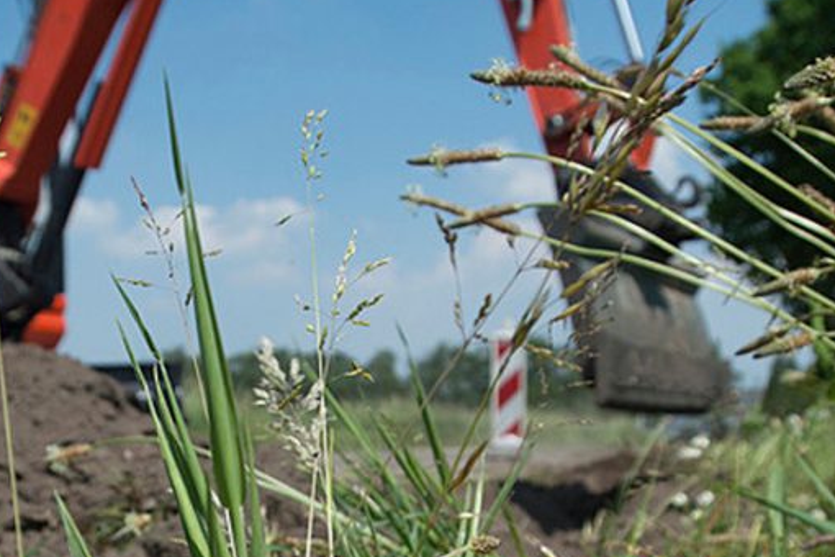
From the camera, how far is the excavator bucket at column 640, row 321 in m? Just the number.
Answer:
4.41
